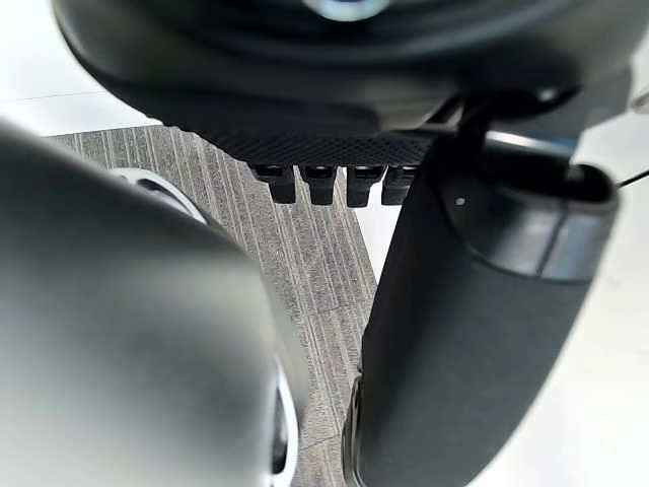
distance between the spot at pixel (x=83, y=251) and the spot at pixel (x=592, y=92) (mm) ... 83
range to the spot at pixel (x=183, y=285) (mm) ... 67
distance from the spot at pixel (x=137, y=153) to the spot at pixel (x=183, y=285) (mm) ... 615
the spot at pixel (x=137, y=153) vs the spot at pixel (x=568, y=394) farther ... spot at pixel (x=137, y=153)
